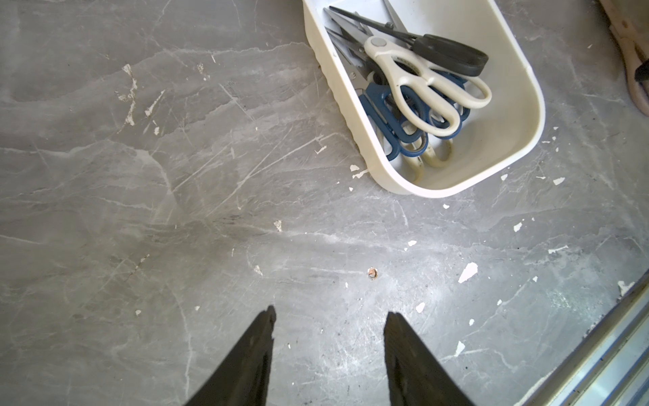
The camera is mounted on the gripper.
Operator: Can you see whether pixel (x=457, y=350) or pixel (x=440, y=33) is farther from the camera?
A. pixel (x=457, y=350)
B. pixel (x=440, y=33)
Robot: B. pixel (x=440, y=33)
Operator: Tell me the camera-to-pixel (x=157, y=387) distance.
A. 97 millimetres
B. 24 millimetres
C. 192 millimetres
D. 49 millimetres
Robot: C. 192 millimetres
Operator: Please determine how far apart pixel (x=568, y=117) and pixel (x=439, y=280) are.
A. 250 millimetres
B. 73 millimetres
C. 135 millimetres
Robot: A. 250 millimetres
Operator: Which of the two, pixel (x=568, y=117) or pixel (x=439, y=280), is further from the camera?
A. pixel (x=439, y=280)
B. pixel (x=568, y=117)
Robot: B. pixel (x=568, y=117)
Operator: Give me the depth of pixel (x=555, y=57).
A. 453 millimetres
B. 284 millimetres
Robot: B. 284 millimetres
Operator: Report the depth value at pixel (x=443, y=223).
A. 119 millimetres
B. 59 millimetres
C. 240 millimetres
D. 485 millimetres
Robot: C. 240 millimetres
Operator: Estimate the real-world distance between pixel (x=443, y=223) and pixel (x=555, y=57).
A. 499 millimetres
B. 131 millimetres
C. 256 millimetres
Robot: C. 256 millimetres
